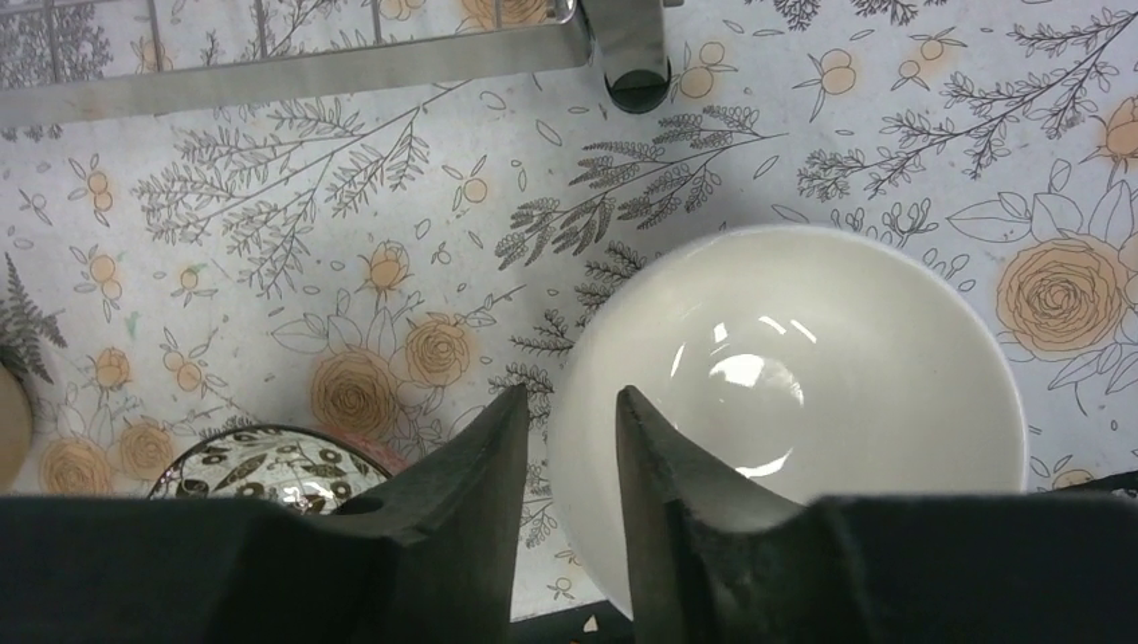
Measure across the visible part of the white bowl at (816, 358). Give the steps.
Physical size ≈ 11.4 cm
Edge pixels: (551, 464), (984, 325)
Size in the image = √((984 − 551)² + (464 − 325)²) = 455 px
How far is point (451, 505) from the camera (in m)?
0.07
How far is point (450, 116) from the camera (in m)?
0.22
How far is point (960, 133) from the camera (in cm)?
19.2
